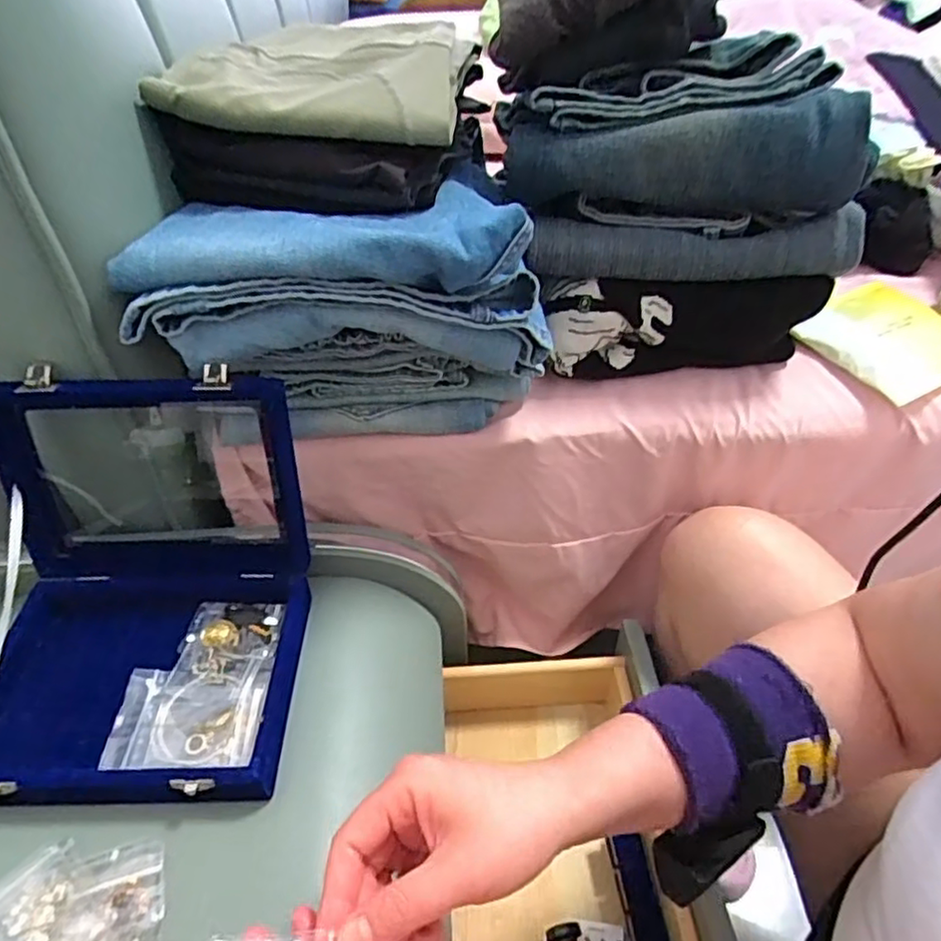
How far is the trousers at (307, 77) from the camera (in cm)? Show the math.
Edge pixels: (139, 83), (463, 83)
Actual span ≈ 24.9 cm
Span in the image = 463 − 139 = 324 px
Focal length ≈ 660 px
Depth = focal length × actual span ÷ span in the image = 660 × 24.9 ÷ 324 = 50.7 cm
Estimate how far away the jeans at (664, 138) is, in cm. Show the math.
Edge pixels: (504, 154), (871, 116)
Actual span ≈ 27.8 cm
Span in the image = √((871 − 504)² + (154 − 116)²) = 369 px
Depth = focal length × actual span ÷ span in the image = 660 × 27.8 ÷ 369 = 49.7 cm
